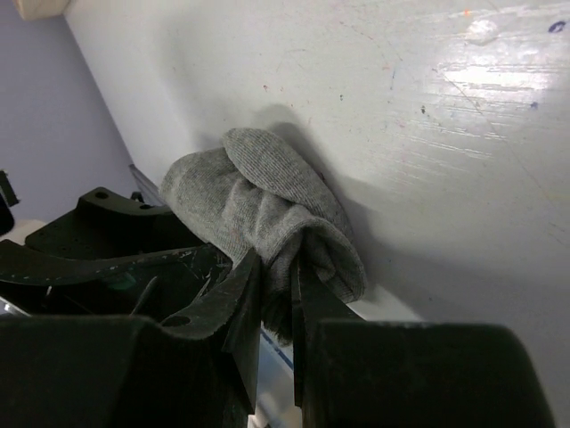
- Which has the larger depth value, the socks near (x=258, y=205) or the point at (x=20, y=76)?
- The point at (x=20, y=76) is more distant.
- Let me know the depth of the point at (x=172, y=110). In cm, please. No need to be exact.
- The depth is 26 centimeters.
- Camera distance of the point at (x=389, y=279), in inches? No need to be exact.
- Looks like 5 inches.
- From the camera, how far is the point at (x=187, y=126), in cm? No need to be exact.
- 25 centimeters, roughly.
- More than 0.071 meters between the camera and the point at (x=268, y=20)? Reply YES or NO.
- YES
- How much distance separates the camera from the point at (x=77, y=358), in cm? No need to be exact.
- 3 centimeters.
